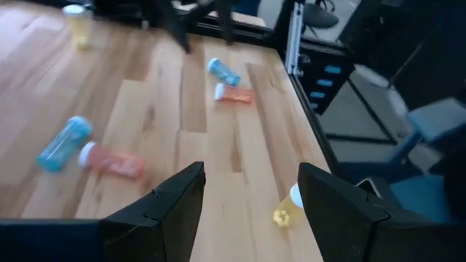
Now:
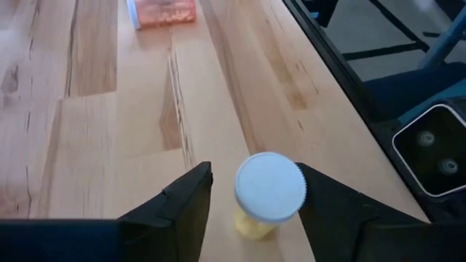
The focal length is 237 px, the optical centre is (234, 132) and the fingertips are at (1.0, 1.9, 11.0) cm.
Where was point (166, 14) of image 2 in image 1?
[234, 94]
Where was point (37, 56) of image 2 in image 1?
[162, 103]
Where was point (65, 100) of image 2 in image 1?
[181, 131]
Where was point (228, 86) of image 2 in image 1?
[266, 146]
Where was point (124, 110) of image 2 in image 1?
[212, 145]
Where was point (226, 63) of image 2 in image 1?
[266, 132]
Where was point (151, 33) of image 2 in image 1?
[225, 104]
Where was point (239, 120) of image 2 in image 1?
[272, 167]
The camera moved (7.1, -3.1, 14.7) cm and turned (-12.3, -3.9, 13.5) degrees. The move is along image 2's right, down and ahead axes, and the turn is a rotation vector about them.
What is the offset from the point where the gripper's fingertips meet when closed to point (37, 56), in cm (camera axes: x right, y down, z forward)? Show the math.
Same point in image 1: (162, 103)
Lens distortion: small
With the camera's turn undone = (162, 103) rotated by (12.3, 3.9, -13.5) degrees = (166, 67)
Disparity in x = 166 − 37 = 129 px
Pixels from centre = 166 − 234 = -68 px
Depth = (focal length × move right − pixels from centre × move ahead) / disparity = (237 × 7.1 − (-68) × 14.7) / 129 = (1682.7 − (-999.6)) / 129 = 2682.3 / 129 = 20.8 cm
Right of the camera ≈ -17.6 cm
Down from the camera ≈ -6.8 cm
Offset = (right, down, depth) − fingertips = (-17.6, -6.8, 20.8) − (1.0, 1.9, 11.0) = (-18.6, -8.7, 9.8) cm
Would the fingertips close on that exact spot? no
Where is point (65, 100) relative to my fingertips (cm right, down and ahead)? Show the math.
Same point in image 1: (181, 131)
Lens distortion: small
With the camera's turn undone = (181, 131) rotated by (12.3, 3.9, -13.5) degrees = (192, 91)
Disparity in x = 192 − 65 = 127 px
Pixels from centre = 192 − 234 = -42 px
Depth = (focal length × move right − pixels from centre × move ahead) / disparity = (237 × 7.1 − (-42) × 14.7) / 127 = (1682.7 − (-617.4)) / 127 = 2300.1 / 127 = 18.1 cm
Right of the camera ≈ -13.1 cm
Down from the camera ≈ -2.5 cm
Offset = (right, down, depth) − fingertips = (-13.1, -2.5, 18.1) − (1.0, 1.9, 11.0) = (-14.1, -4.4, 7.1) cm
Would the fingertips close on that exact spot? no
